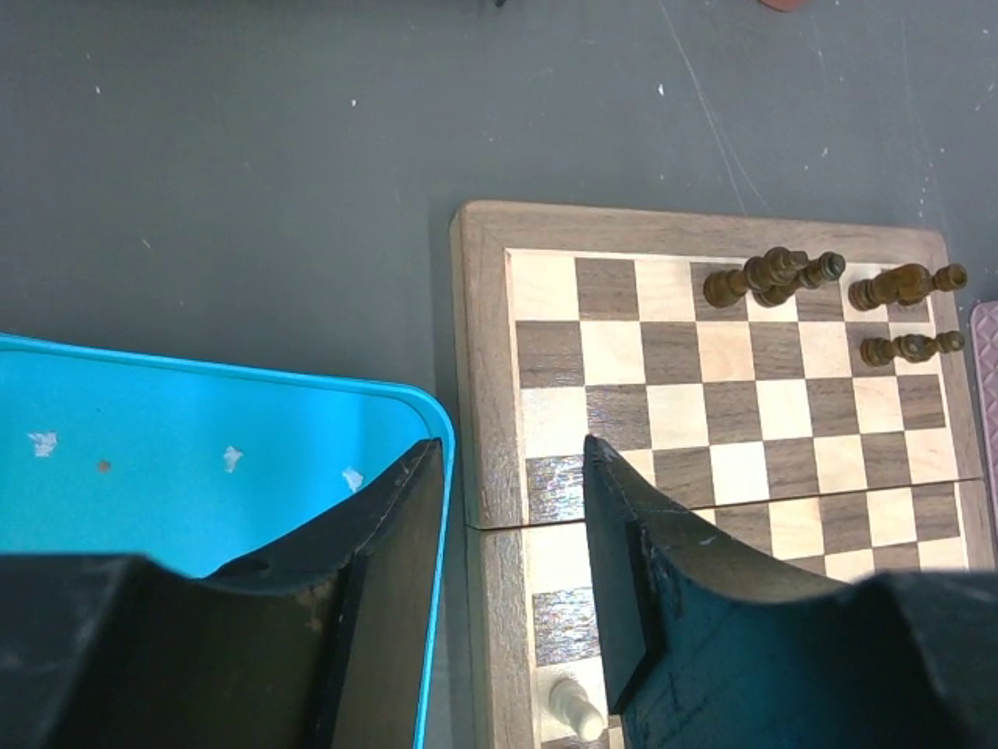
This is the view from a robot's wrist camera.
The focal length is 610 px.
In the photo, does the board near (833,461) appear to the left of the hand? no
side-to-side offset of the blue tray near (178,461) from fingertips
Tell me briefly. 0.133 m left, approximately.
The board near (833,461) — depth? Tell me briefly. Its depth is about 0.307 m.
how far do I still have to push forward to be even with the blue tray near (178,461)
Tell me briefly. 0.047 m more.
